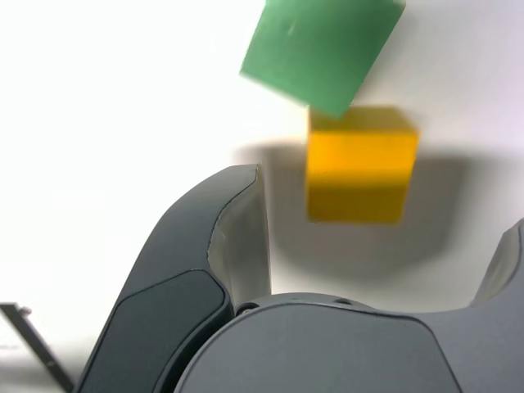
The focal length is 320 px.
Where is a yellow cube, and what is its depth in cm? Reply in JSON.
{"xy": [362, 175], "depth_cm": 12.4}
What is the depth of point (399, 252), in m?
0.191
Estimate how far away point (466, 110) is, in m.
0.146
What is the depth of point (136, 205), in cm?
19.5
